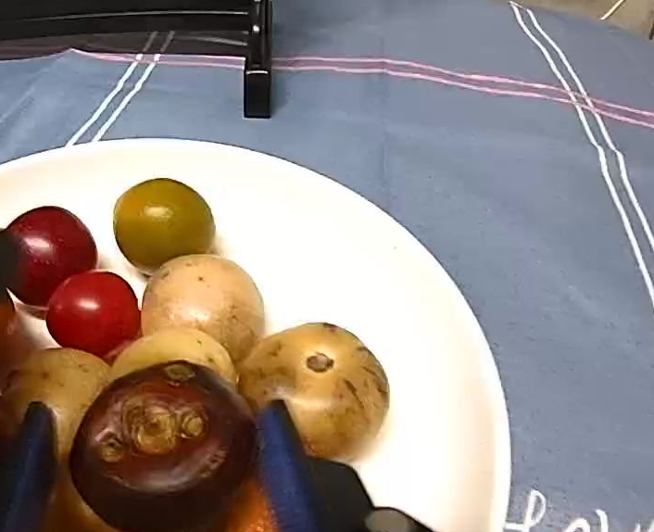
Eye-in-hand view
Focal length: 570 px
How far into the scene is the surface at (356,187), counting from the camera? Roughly 28.1 cm from the viewpoint.
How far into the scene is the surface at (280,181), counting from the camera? Roughly 23.3 cm from the viewpoint.
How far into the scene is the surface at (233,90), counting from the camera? Roughly 35.7 cm from the viewpoint.
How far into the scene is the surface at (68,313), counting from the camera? Roughly 16.9 cm from the viewpoint.
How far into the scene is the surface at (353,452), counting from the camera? Roughly 16.2 cm from the viewpoint.
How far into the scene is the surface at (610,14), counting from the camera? Roughly 81.1 cm from the viewpoint.
